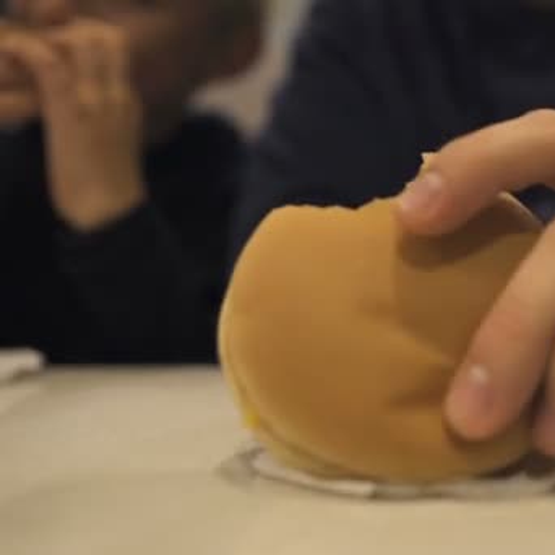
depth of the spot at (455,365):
48 centimeters
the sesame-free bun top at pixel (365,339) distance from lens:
48 centimeters
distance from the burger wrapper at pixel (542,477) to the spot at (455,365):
4 centimeters
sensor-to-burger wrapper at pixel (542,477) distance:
48 centimeters
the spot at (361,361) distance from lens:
48 centimeters
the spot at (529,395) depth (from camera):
47 centimeters
